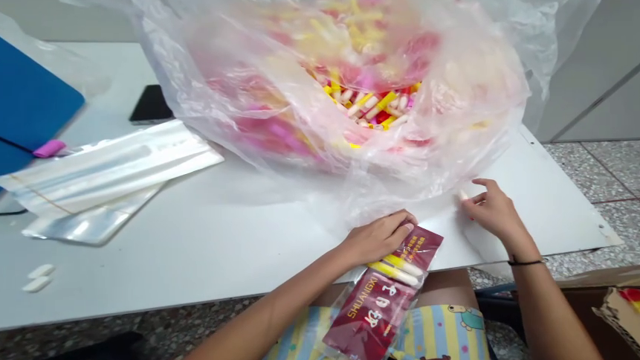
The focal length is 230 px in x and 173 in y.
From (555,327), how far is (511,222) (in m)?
0.155

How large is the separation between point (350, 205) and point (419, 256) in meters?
0.147

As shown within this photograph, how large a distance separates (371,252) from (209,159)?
1.191 ft

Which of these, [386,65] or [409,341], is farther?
[386,65]

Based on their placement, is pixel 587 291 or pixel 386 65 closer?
pixel 587 291

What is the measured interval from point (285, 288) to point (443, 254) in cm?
22.0

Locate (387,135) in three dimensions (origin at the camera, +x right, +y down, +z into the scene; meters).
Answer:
(0.096, -0.083, 0.325)

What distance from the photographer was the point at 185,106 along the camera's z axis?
319 mm

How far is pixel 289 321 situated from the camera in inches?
9.67

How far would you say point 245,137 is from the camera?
330 millimetres

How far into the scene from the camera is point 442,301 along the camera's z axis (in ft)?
1.083

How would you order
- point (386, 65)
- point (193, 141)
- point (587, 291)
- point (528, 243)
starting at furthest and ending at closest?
point (193, 141) > point (386, 65) > point (587, 291) > point (528, 243)

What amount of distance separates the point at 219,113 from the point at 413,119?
250mm

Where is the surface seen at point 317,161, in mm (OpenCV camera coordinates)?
(1, -36, 384)

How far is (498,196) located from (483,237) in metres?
0.101

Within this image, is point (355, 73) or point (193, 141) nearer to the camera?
point (355, 73)

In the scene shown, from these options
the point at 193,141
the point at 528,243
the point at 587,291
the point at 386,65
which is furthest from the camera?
the point at 193,141

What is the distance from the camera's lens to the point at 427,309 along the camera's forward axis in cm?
32.7

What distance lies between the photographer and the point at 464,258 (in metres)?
0.291

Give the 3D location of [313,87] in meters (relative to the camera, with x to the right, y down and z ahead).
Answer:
(-0.003, -0.168, 0.361)

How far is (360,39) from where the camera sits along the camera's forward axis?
482mm

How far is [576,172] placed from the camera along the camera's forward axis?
1098 mm

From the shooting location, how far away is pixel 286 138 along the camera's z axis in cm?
38.7
